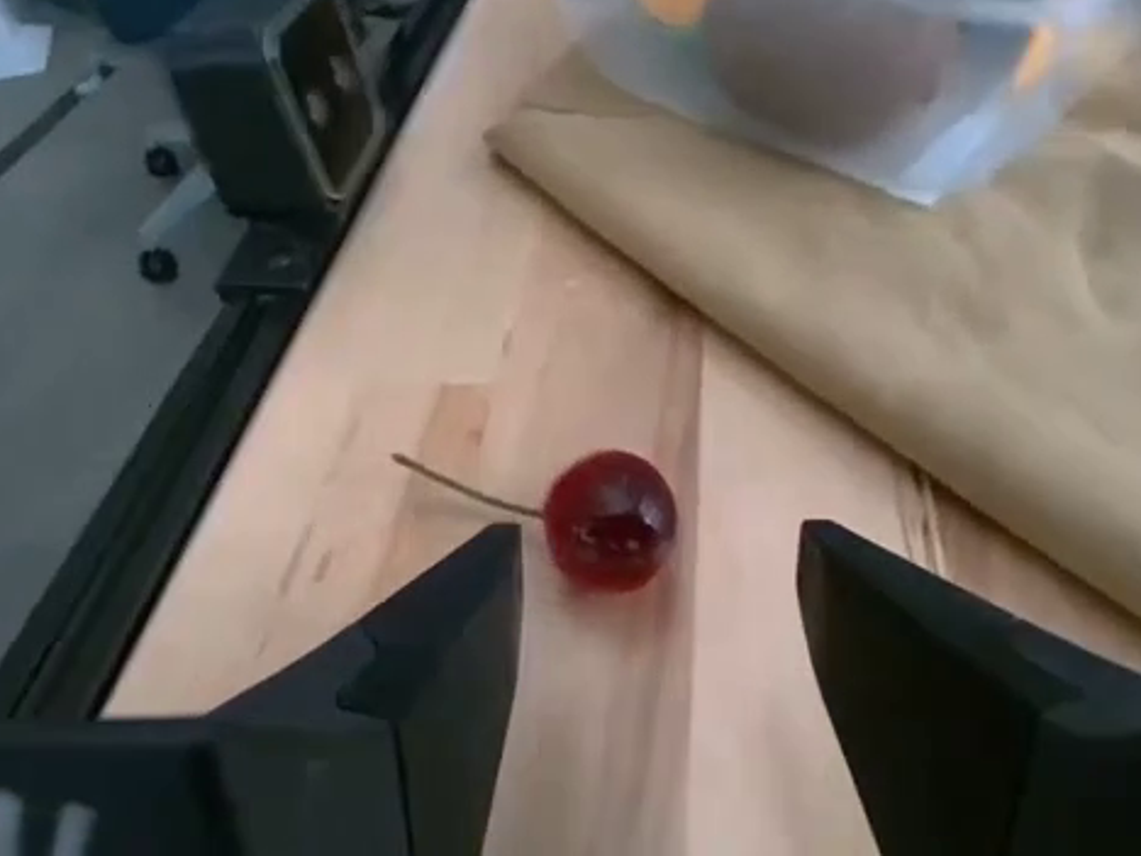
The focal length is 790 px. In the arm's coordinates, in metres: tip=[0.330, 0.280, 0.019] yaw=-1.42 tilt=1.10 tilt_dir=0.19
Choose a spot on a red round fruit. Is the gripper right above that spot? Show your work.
Red round fruit: at (610, 510)
Where the gripper would land: (673, 651)
Offset right in the picture: about -0.009 m
Offset up in the picture: about 0.015 m
Picture right, in the arm's axes = (cos(yaw), sin(yaw)) = (cos(-1.42), sin(-1.42)) = (0.150, -0.989)
Picture up, in the arm's axes = (-sin(yaw), cos(yaw)) = (0.989, 0.150)
Move = offset right * picture right + offset up * picture up = -0.009 * (0.150, -0.989) + 0.015 * (0.989, 0.150) = (0.013, 0.011) m
Goal = tip + move = (0.330, 0.280) + (0.013, 0.011) = (0.343, 0.291) m
Distance to move = sqrt(0.013^2 + 0.011^2) = 0.017 m
Lined up (within 0.02 m)? 0.017 < 0.02, so yes
